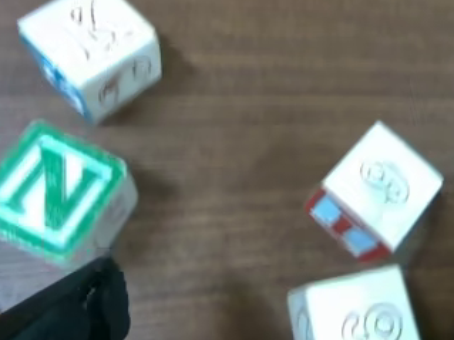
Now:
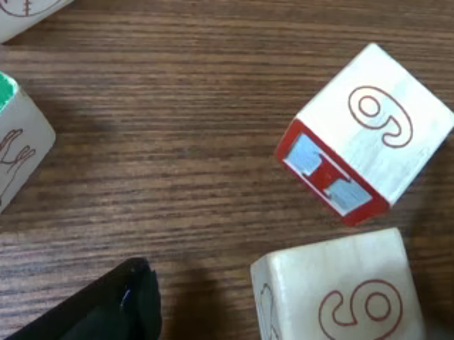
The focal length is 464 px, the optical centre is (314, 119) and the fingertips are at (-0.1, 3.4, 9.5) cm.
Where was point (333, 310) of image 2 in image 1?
[352, 327]
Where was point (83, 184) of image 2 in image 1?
[159, 234]
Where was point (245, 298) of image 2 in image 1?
[283, 317]
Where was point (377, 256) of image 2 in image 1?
[384, 287]
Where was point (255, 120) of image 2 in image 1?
[287, 179]
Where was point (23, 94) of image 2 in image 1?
[128, 173]
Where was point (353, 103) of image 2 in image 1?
[364, 172]
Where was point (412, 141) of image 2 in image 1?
[408, 199]
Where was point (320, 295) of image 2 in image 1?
[342, 316]
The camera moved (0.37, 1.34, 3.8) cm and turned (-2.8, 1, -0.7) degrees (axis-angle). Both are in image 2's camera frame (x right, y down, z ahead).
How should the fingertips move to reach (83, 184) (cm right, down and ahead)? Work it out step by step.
Match in image 1: (159, 234)
Lens distortion: small
With the camera's turn undone = (159, 234) rotated by (2.8, -1, 0.7) degrees = (150, 209)
Shift in x = 150 - 83 = 67 px
Pixels from centre = 150 - 314 = -164 px
Depth = (focal length · move right - pixels from centre · move ahead) / shift = (464 · 0.37 - (-164) · 3.8) / 67 = (171.68 - (-623.2)) / 67 = 794.88 / 67 = 11.9 cm
Right of the camera = (x - centre x) · depth / focal length = (83 - 314) · 11.9 / 464 = -5.9 cm
Down from the camera = (y - centre y) · depth / focal length = (184 - 119) · 11.9 / 464 = 1.7 cm
Offset = (right, down, depth) - fingertips = (-5.9, 1.7, 11.9) - (-0.1, 3.4, 9.5) = (-5.8, -1.7, 2.4) cm
Between the fingers? no
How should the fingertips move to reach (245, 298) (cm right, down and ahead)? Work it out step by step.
Match in image 1: (283, 317)
Lens distortion: small
With the camera's turn undone = (283, 317) rotated by (2.8, -1, 0.7) degrees = (273, 291)
Shift in x = 273 - 245 = 28 px
Pixels from centre = 273 - 314 = -41 px
Depth = (focal length · move right - pixels from centre · move ahead) / shift = (464 · 0.37 - (-41) · 3.8) / 28 = (171.68 - (-155.8)) / 28 = 327.48 / 28 = 11.7 cm
Right of the camera = (x - centre x) · depth / focal length = (245 - 314) · 11.7 / 464 = -1.7 cm
Down from the camera = (y - centre y) · depth / focal length = (298 - 119) · 11.7 / 464 = 4.5 cm
Offset = (right, down, depth) - fingertips = (-1.7, 4.5, 11.7) - (-0.1, 3.4, 9.5) = (-1.6, 1.1, 2.2) cm
Between the fingers? no
